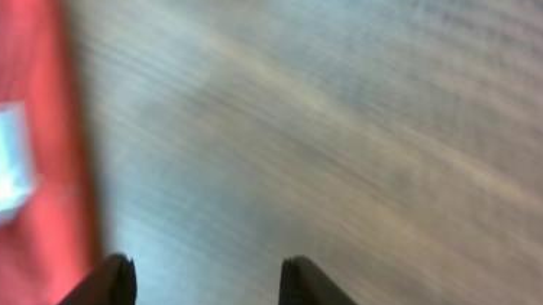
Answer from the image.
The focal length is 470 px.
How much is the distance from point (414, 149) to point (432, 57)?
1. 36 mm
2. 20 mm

1.

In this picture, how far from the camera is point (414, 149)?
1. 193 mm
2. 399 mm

1.

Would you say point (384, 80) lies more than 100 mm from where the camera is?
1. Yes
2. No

1.

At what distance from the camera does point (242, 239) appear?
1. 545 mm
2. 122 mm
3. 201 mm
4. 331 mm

3.

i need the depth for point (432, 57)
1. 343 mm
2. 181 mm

2.

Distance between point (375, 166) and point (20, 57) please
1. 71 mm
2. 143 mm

2.

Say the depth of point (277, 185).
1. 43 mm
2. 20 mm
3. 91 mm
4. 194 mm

4.

